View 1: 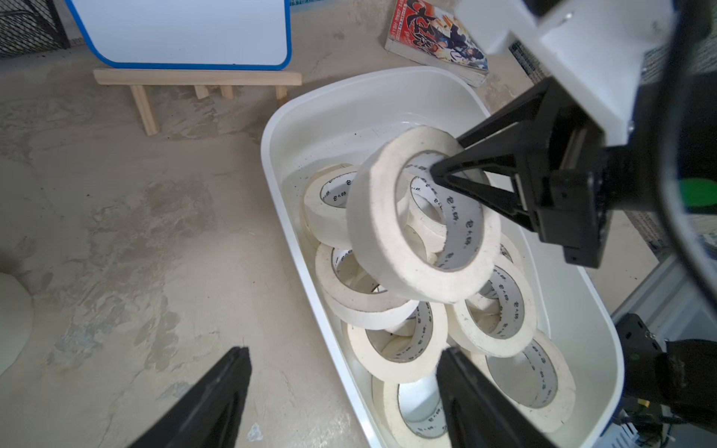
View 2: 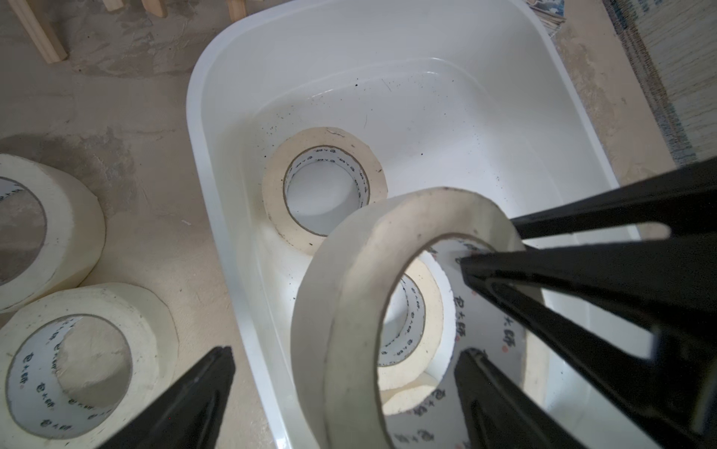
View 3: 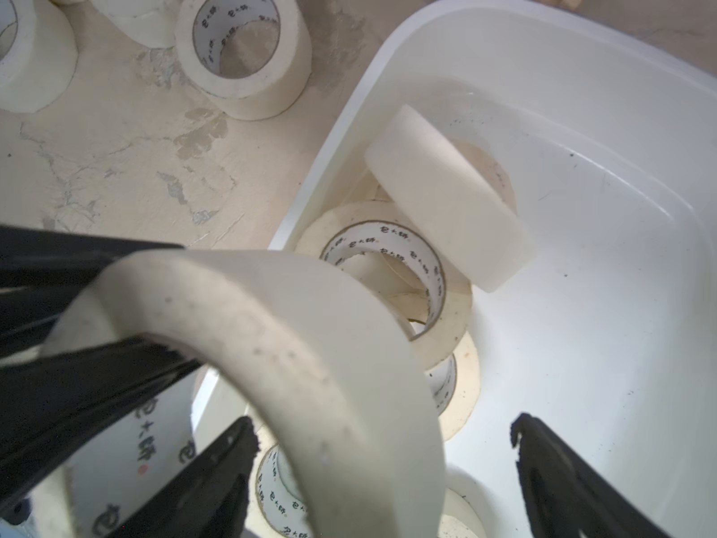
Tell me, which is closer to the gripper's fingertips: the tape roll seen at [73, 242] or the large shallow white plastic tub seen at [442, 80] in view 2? the tape roll
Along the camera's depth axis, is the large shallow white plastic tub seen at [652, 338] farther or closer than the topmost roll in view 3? farther
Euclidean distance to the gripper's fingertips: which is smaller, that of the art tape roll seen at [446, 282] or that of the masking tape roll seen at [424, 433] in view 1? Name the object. the art tape roll
